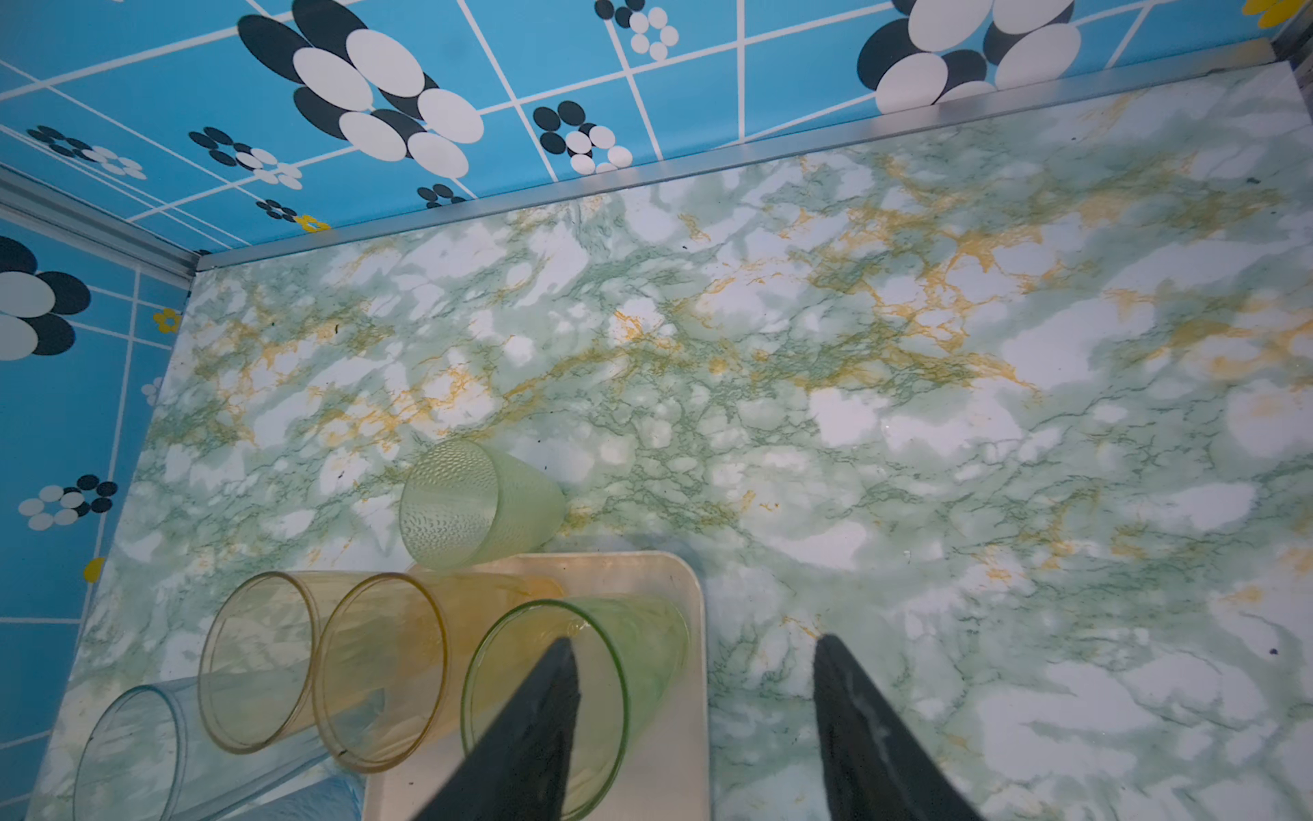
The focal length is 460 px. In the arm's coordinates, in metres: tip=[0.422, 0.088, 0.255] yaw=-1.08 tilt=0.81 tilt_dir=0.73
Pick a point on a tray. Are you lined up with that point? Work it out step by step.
Tray: at (663, 782)
Going straight down, the gripper lands at: (767, 595)
Error right in the image ≈ -0.075 m
Error up in the image ≈ -0.110 m
Image right, in the arm's axes = (cos(yaw), sin(yaw)) = (cos(-1.08), sin(-1.08)) = (0.471, -0.882)
Image up, in the arm's axes = (-sin(yaw), cos(yaw)) = (0.882, 0.471)
Move = error right × image right + error up × image up = -0.075 × (0.471, -0.882) + (-0.110) × (0.882, 0.471) = (-0.132, 0.014) m
Target = tip + move = (0.422, 0.088) + (-0.132, 0.014) = (0.290, 0.102) m
Distance to move = √((-0.132)² + 0.014²) = 0.133 m
Lined up (within 0.02 m)? 0.133 ≥ 0.02, so no
